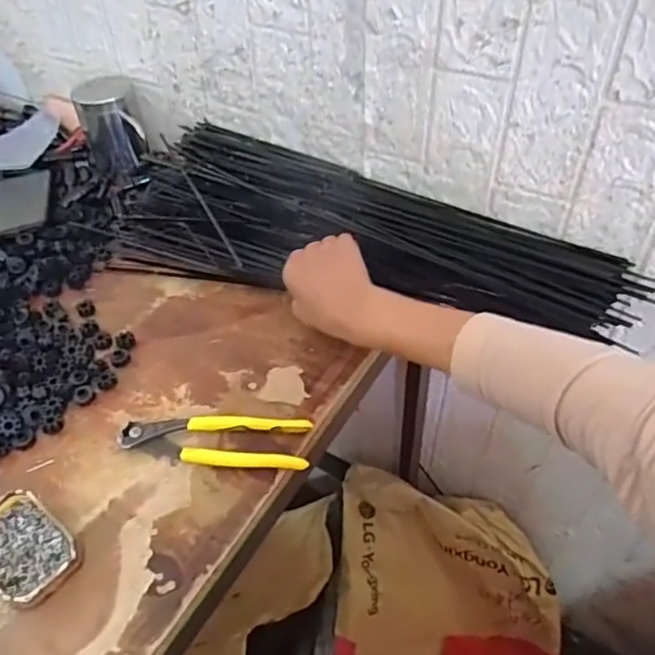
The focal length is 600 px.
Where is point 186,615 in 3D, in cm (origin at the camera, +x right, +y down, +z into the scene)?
(-10.3, 20.9, 42.5)

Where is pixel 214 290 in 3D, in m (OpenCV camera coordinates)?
(-0.125, -0.041, 0.652)

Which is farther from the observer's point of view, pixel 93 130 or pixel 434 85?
pixel 93 130

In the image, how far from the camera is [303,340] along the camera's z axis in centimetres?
59.4

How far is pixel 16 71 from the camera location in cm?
90.0

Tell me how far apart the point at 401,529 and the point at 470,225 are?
581mm

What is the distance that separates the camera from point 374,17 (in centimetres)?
56.7

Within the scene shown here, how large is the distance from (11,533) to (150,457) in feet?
0.390

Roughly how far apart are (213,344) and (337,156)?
0.269 m

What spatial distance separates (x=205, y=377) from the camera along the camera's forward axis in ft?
1.876

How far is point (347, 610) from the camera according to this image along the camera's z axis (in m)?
0.928

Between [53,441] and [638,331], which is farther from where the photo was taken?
[638,331]

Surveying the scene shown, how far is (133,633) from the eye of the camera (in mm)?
413

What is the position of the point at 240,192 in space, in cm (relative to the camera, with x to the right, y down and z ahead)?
(-9.9, -15.3, 68.0)

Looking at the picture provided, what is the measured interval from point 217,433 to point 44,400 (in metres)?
0.169

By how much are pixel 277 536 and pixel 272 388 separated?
1.771ft

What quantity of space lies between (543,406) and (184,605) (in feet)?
0.955

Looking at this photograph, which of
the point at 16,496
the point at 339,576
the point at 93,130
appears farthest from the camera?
the point at 339,576

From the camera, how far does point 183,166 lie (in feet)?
2.297

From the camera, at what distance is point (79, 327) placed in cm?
61.1

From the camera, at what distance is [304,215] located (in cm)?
65.0

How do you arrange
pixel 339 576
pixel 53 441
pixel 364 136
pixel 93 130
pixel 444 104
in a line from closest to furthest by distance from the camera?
pixel 53 441
pixel 444 104
pixel 364 136
pixel 93 130
pixel 339 576

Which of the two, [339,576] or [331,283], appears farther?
[339,576]
